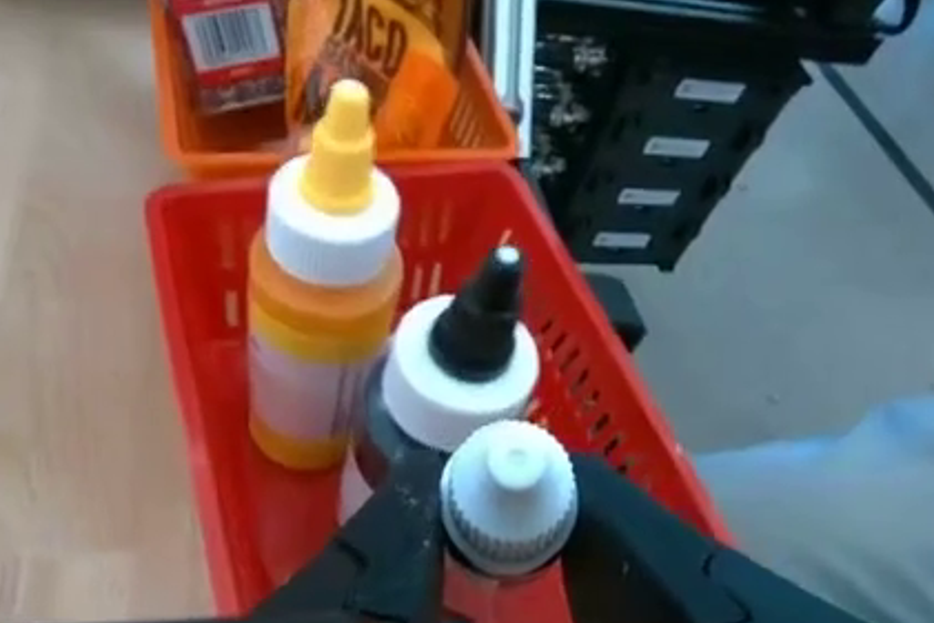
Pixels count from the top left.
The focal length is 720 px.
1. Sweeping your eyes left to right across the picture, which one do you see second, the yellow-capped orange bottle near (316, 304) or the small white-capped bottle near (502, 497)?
The small white-capped bottle
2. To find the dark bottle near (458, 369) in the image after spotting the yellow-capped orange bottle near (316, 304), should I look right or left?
Right
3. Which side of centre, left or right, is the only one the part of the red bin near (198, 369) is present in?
Left
